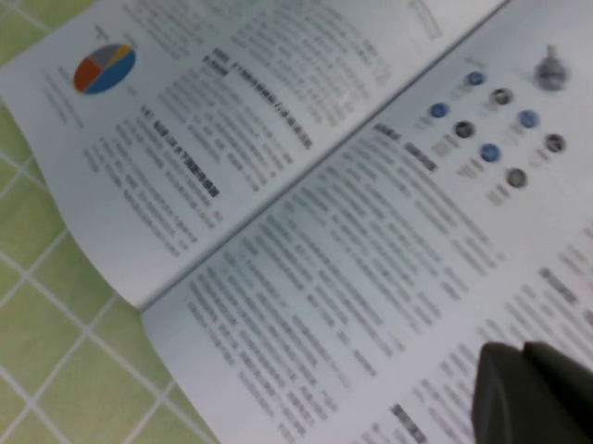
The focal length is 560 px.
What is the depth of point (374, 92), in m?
0.286
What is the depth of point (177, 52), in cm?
31.9
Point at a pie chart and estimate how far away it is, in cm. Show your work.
Pixel: (109, 64)
Opposite edges: (75, 88), (133, 49)
Size in pixels = √((133 − 75)² + (88 − 49)²) = 70 px
Real size ≈ 4.0 cm
Depth = focal length × real size / size in pixels = 560 × 4.0 / 70 = 32.0 cm
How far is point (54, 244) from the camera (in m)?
0.291
